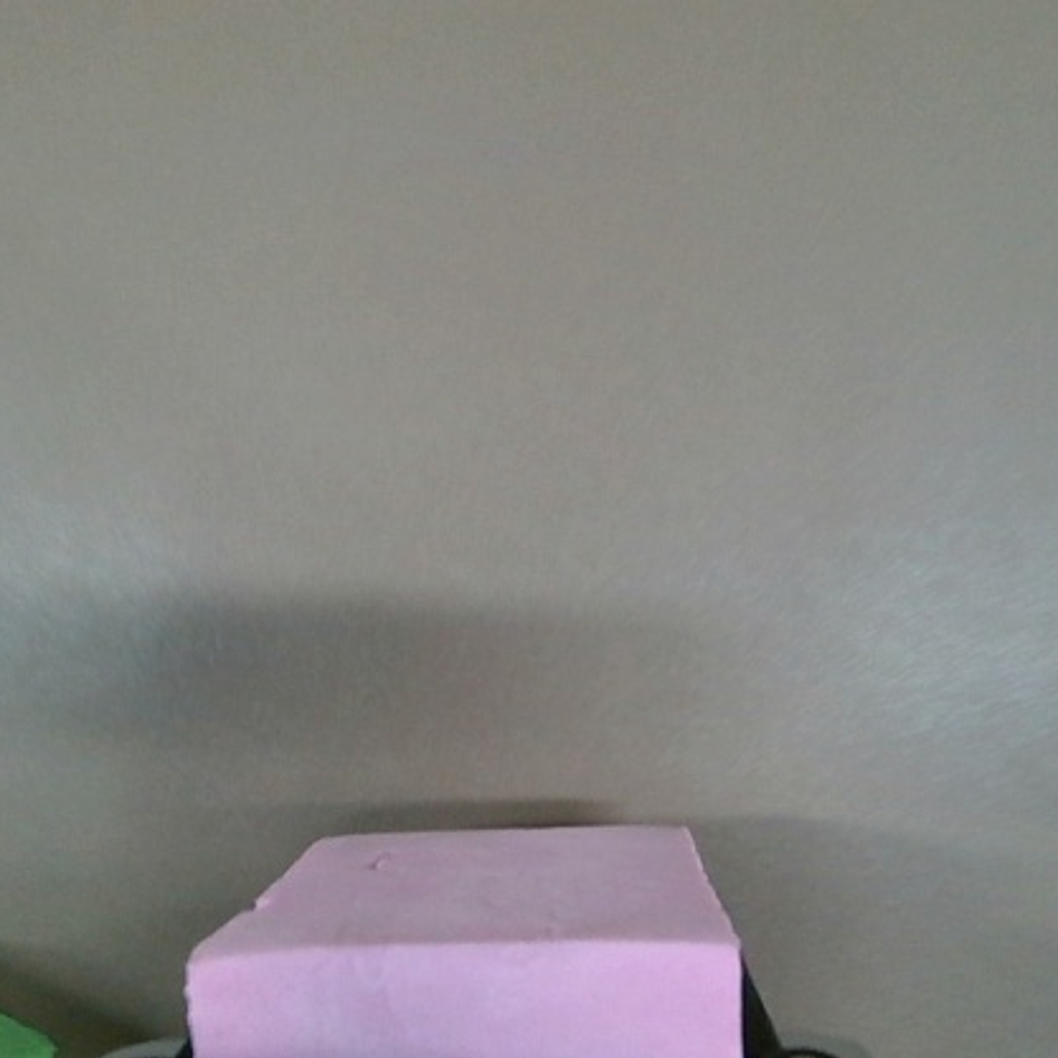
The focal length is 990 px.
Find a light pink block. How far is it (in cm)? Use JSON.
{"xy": [452, 1026], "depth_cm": 11.2}
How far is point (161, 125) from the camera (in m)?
0.21
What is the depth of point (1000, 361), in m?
0.20
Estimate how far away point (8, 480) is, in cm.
21.2
